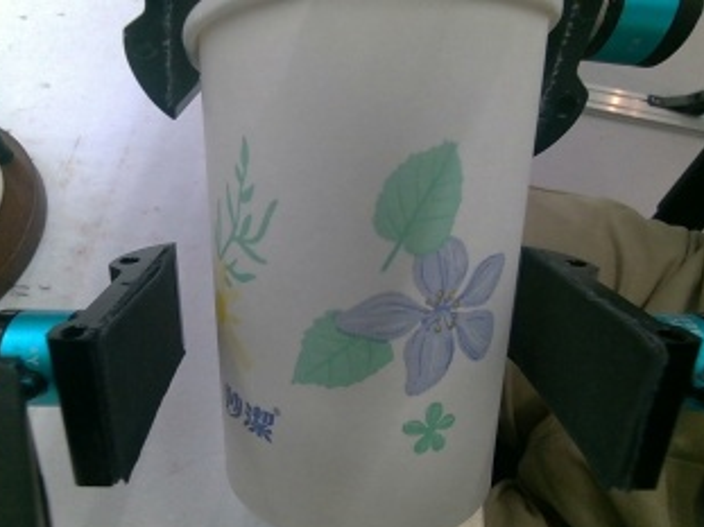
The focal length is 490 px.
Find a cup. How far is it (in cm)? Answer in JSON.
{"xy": [370, 100], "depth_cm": 5.2}
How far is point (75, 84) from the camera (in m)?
0.240
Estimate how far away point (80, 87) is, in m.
0.239
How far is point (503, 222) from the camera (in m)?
0.063
